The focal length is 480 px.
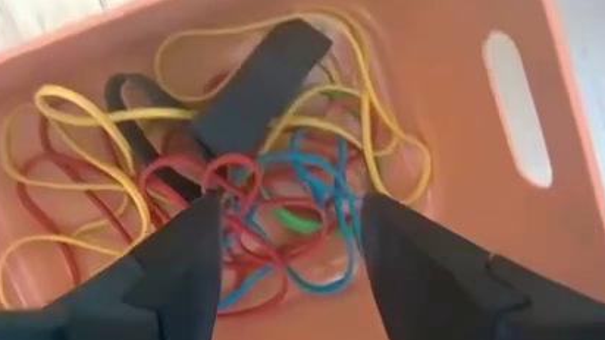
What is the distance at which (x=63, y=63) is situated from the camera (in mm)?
151

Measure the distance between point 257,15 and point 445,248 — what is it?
12.7 centimetres

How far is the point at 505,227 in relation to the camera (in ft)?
0.558

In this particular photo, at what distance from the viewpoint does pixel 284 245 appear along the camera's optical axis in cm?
19.6

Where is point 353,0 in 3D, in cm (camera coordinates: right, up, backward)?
(1.9, 6.5, -18.4)

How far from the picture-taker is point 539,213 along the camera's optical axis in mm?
154

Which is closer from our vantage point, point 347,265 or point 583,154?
point 583,154

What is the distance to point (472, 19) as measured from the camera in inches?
5.69

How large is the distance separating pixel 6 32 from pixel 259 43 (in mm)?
98

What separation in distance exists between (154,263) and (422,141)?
0.482 feet

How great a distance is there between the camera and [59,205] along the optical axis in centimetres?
18.2

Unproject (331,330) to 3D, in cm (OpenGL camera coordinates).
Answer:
(1.0, -6.0, -18.7)

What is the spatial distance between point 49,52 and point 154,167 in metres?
0.051

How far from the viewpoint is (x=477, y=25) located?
14.4 cm

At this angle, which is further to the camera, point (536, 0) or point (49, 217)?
point (49, 217)

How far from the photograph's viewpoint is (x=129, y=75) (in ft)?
0.540

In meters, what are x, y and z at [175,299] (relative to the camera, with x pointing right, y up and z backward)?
(-0.019, -0.020, -0.072)

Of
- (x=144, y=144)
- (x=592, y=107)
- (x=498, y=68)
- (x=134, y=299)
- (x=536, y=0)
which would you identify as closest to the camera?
(x=134, y=299)

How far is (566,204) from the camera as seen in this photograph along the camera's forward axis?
14.4cm

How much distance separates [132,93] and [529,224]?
141 millimetres

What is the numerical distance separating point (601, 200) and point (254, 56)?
10.9cm

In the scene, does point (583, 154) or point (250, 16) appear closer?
point (583, 154)

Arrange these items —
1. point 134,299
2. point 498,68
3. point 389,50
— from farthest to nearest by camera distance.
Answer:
1. point 389,50
2. point 498,68
3. point 134,299
